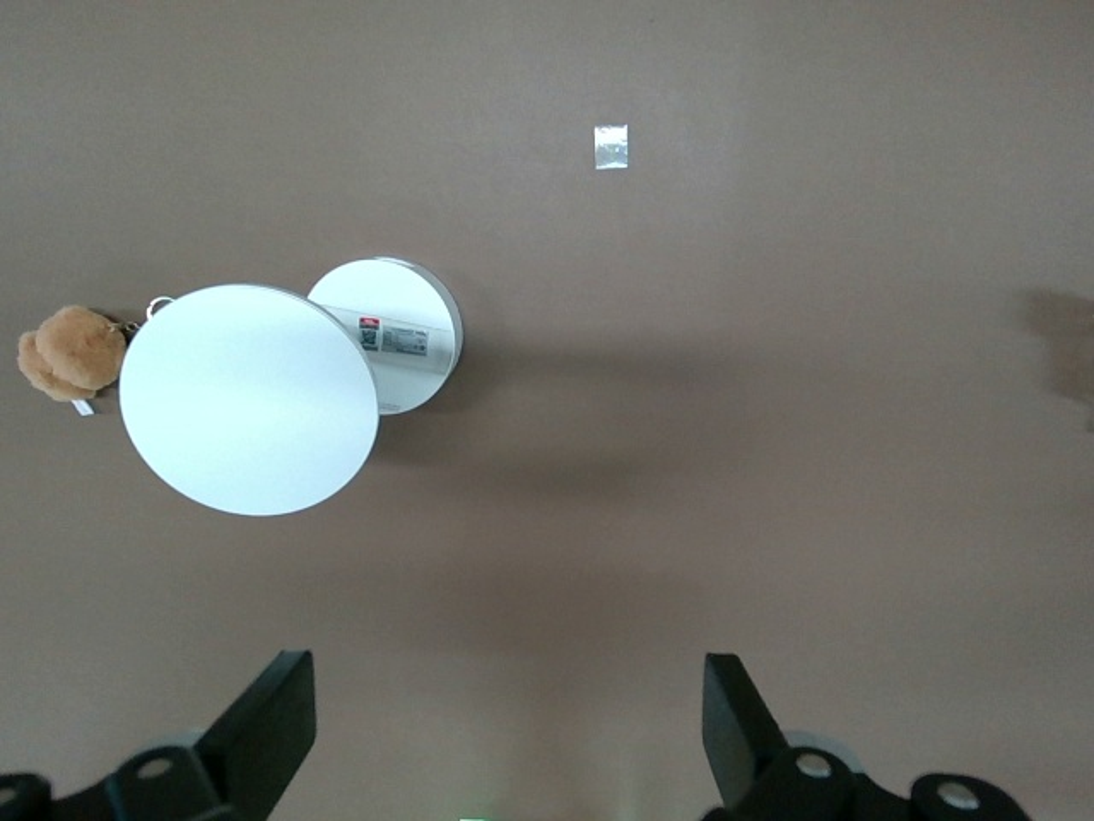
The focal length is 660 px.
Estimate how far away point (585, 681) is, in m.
0.619
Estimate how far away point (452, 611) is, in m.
0.599
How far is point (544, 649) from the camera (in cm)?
60.9
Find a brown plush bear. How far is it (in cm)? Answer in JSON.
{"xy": [70, 358], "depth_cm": 49.3}
